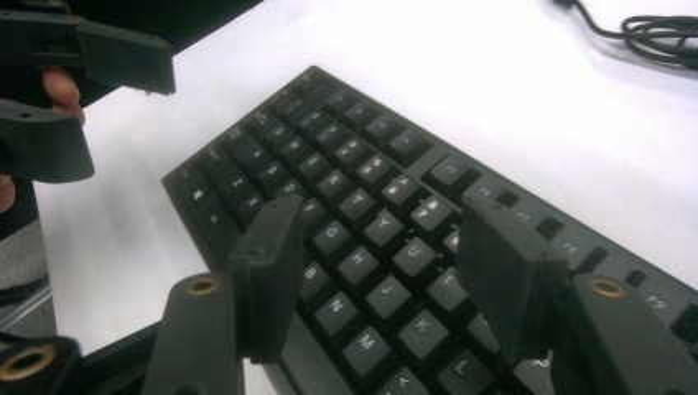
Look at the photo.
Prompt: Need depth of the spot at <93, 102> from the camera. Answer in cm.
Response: 34.8

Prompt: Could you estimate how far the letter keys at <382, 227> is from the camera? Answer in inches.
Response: 6.1

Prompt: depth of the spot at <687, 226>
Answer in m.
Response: 0.145

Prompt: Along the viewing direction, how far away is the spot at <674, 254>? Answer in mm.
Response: 140

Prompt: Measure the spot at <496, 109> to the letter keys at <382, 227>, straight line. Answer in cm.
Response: 11.0

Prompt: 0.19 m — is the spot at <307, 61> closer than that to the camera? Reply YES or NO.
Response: NO

